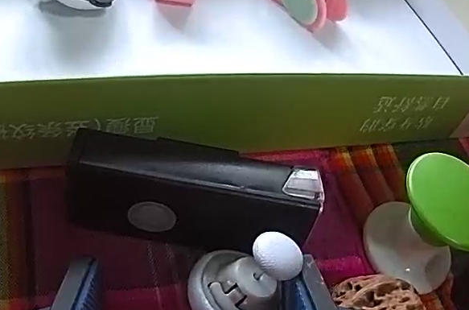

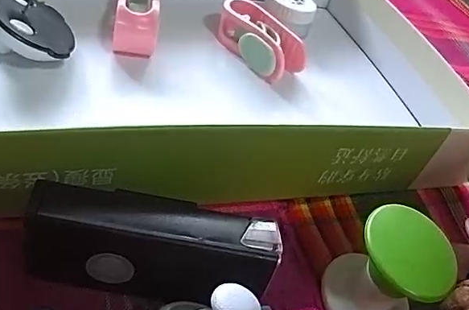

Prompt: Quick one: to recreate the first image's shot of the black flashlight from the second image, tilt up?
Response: No.

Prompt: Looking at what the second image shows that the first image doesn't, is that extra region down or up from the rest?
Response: Up.

